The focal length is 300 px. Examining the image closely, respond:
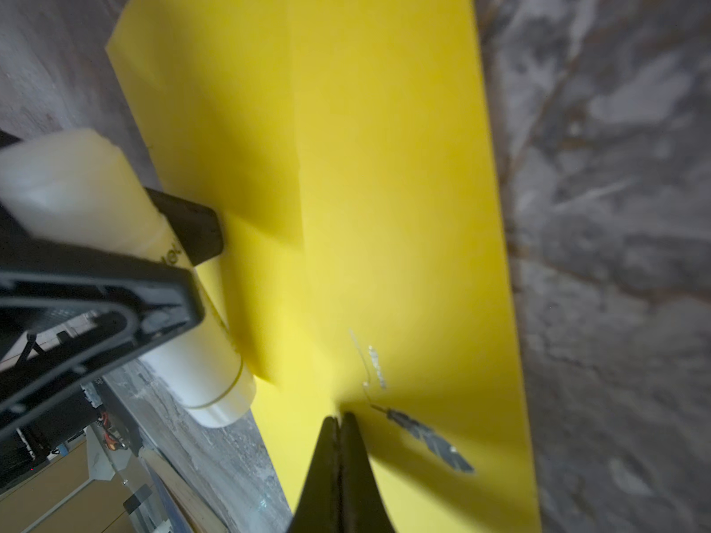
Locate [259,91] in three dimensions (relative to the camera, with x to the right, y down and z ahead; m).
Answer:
(-0.022, -0.038, 0.066)

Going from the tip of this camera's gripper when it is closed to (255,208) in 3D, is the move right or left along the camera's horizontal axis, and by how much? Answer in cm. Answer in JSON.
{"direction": "left", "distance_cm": 2.1}

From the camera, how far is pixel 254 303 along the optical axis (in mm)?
99

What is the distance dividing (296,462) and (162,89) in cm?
13.7

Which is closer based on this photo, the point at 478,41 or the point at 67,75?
the point at 478,41

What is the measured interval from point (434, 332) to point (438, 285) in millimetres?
11

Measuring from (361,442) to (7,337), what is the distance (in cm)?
12.0

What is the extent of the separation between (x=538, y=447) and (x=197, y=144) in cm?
11.1

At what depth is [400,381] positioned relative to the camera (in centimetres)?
7.6

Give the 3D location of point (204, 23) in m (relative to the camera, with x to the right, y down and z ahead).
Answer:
(-0.036, -0.054, 0.068)

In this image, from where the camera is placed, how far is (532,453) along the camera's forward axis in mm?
65

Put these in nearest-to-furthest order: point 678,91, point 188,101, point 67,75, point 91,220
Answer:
1. point 678,91
2. point 91,220
3. point 188,101
4. point 67,75

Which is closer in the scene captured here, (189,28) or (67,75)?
(189,28)

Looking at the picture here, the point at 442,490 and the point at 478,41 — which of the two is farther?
the point at 442,490

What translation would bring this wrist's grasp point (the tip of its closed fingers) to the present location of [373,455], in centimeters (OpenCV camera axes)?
(1.3, 0.6, -0.2)

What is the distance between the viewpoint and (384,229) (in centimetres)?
6.3

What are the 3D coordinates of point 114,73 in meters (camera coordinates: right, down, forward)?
(-0.085, -0.064, 0.098)

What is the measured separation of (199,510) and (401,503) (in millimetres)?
270

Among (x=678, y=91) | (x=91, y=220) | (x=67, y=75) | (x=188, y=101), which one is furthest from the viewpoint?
(x=67, y=75)

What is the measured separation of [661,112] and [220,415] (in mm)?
121

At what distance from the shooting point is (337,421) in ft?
0.289

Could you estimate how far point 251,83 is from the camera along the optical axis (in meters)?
0.067

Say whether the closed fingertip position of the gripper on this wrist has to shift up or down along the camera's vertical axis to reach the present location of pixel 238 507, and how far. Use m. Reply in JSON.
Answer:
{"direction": "down", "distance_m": 0.112}

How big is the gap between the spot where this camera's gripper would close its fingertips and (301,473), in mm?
48

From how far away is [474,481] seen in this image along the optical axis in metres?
0.075

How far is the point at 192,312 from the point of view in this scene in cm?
6.7

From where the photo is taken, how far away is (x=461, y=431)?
0.234 feet
